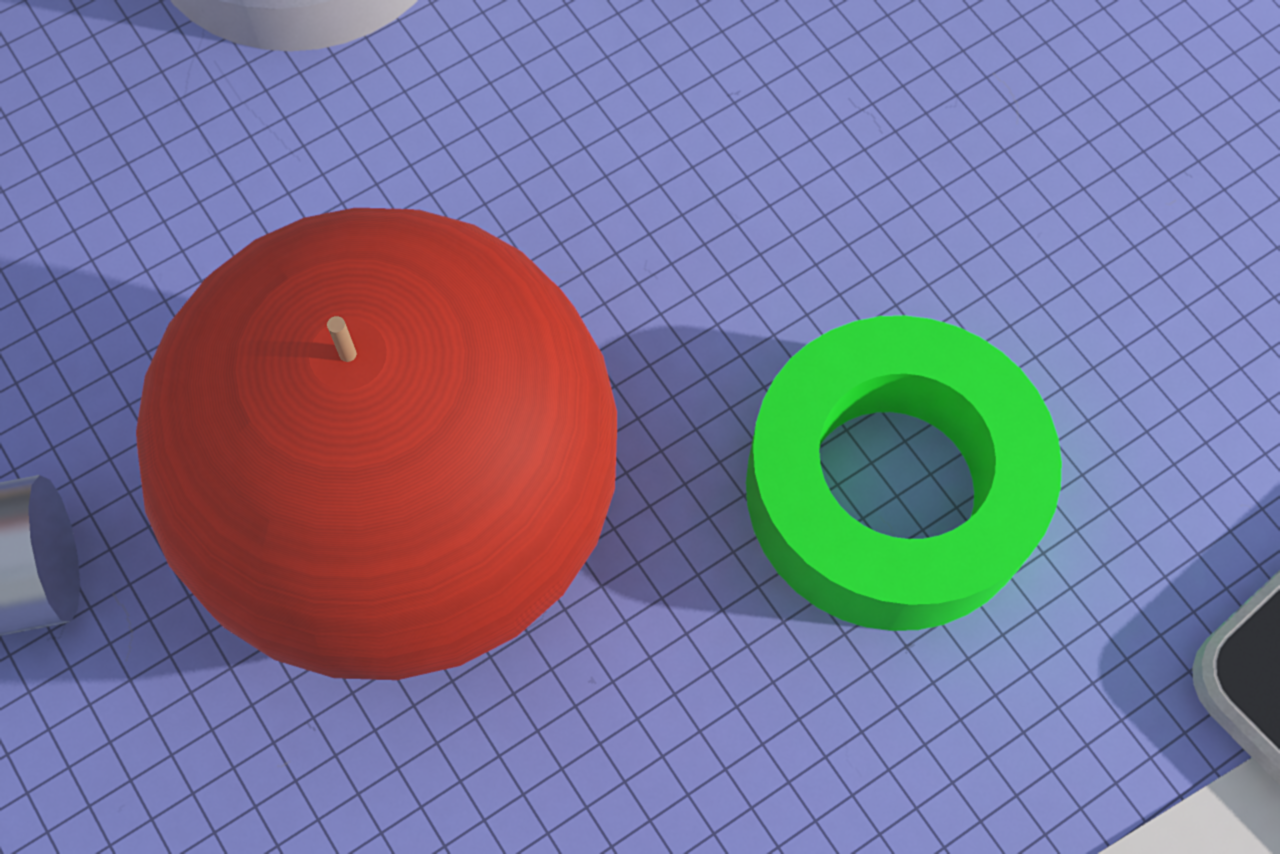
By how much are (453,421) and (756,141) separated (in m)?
0.13

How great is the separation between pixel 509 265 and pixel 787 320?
0.08m

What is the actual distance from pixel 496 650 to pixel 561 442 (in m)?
0.06

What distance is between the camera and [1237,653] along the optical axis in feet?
0.92

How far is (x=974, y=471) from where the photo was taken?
0.30 meters

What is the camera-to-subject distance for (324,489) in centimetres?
22.6

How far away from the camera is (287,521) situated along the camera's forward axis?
0.23 meters

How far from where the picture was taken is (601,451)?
0.820ft

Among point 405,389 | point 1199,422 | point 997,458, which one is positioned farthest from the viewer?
point 1199,422

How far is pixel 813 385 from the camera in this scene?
288 millimetres

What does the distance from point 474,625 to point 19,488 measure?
0.09 meters

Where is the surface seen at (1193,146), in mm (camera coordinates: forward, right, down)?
(329, 116, -59)

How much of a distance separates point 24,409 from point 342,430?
0.359 feet

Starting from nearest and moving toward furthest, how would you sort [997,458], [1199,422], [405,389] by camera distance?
[405,389], [997,458], [1199,422]

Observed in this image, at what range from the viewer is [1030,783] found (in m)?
0.28

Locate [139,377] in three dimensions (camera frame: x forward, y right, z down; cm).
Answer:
(30.7, -9.8, -1.0)

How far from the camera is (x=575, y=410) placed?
244mm

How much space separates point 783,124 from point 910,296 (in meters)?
0.05

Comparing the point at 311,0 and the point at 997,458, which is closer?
the point at 997,458

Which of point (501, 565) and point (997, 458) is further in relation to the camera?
point (997, 458)

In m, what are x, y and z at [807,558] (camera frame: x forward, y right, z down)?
(0.275, 0.029, 0.023)

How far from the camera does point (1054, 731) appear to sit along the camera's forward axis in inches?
11.17
